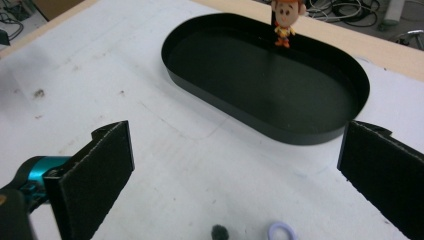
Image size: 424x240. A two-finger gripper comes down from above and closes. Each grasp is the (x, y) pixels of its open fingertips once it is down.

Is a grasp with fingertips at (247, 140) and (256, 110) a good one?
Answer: Yes

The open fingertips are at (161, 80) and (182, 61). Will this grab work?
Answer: No

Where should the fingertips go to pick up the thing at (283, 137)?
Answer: [[226, 124], [237, 104]]

